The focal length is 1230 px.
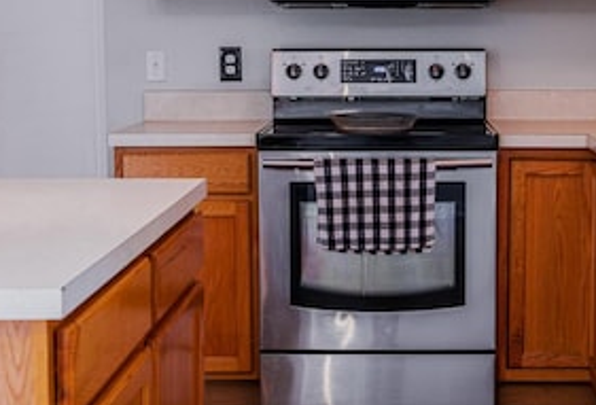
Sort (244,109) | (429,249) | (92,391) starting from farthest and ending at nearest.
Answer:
(244,109) > (429,249) > (92,391)

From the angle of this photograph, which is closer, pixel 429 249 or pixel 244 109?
pixel 429 249

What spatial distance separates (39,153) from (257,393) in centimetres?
141

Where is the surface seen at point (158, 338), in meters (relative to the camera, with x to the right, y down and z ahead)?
(-0.25, 0.24, 2.18)

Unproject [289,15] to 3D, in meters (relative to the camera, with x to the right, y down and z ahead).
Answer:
(-0.03, -0.68, 4.47)

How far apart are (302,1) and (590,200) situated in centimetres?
117

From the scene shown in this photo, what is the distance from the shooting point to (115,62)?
14.9 feet

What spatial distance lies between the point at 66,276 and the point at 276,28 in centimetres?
296

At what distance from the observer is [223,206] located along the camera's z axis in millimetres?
3952

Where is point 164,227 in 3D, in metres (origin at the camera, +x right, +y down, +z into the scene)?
(-0.24, 0.05, 2.24)

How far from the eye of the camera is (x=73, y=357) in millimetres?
1628

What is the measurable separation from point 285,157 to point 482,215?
642 millimetres

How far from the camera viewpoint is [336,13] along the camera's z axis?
445cm

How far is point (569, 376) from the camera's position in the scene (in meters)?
3.95

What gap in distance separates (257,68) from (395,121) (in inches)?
24.9

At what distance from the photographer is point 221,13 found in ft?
14.7

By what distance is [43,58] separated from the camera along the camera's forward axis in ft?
15.7

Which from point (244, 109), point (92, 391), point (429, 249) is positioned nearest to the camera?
point (92, 391)

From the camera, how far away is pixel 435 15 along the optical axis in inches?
175

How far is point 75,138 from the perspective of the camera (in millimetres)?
4782

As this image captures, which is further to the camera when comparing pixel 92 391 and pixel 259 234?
pixel 259 234

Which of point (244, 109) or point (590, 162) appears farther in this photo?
point (244, 109)

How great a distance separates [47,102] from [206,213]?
116cm
